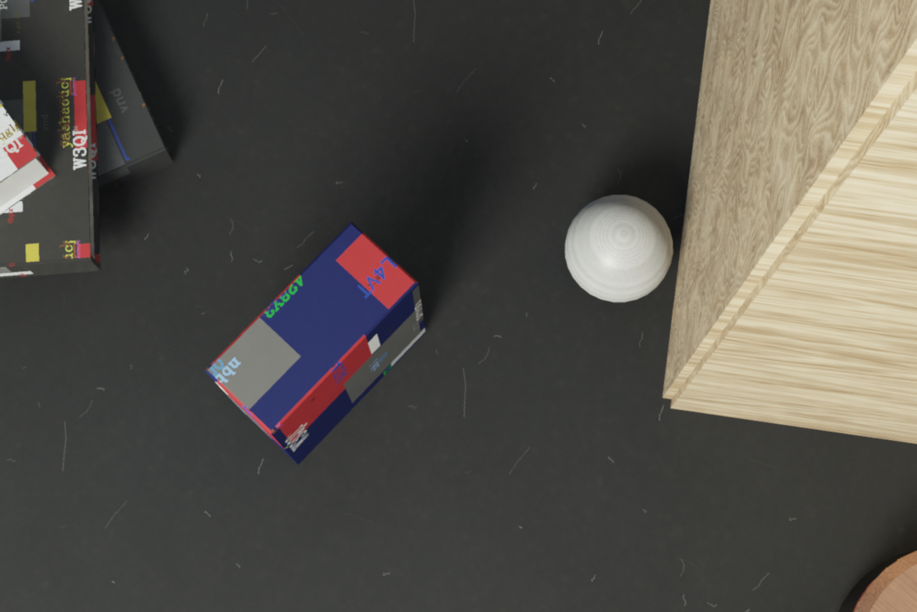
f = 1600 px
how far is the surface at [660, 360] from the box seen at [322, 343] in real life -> The surface at [660, 360] lies at a distance from the box seen at [322, 343] of about 0.146 m.
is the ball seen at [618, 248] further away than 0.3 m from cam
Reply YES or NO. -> YES
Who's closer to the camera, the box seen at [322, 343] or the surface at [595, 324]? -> Of the box seen at [322, 343] and the surface at [595, 324], the shallower in depth is the box seen at [322, 343].
